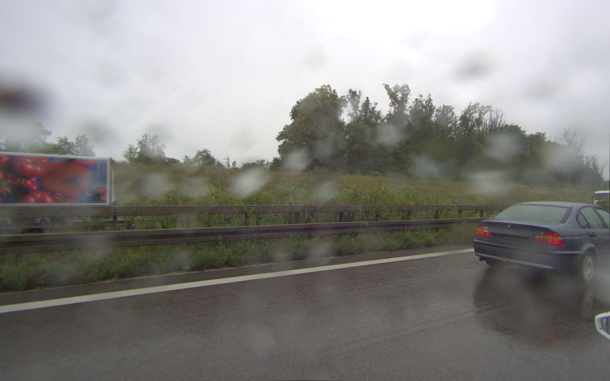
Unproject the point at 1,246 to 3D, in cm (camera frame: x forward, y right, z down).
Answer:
(486, -475, 80)

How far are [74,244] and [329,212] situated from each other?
5592 mm

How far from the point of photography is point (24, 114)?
41.2 metres

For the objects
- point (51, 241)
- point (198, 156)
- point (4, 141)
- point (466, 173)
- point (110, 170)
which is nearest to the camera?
point (51, 241)

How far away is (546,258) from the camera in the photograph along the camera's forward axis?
5.02 meters

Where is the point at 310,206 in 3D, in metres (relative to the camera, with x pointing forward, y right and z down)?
(8.01, 0.09, 0.33)

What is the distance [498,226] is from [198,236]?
5714mm

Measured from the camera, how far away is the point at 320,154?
5760cm

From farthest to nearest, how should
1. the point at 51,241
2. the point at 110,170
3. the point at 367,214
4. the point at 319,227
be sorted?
the point at 110,170
the point at 367,214
the point at 319,227
the point at 51,241

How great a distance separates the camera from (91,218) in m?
7.56

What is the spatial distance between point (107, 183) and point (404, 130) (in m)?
67.5

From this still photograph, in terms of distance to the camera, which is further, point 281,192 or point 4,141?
point 4,141

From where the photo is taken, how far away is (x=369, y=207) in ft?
28.8

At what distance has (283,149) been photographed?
69148 mm

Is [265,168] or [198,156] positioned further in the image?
[198,156]

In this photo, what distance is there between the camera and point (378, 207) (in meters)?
8.97

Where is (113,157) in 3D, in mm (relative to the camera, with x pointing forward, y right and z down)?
(16700, -10353, -1844)

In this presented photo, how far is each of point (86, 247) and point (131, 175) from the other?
13.1m

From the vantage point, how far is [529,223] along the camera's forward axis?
5278 millimetres

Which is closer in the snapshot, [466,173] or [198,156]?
[198,156]

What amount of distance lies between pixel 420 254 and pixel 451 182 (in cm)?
5583

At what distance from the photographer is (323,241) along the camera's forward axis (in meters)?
7.54

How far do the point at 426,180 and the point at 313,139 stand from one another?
886 inches
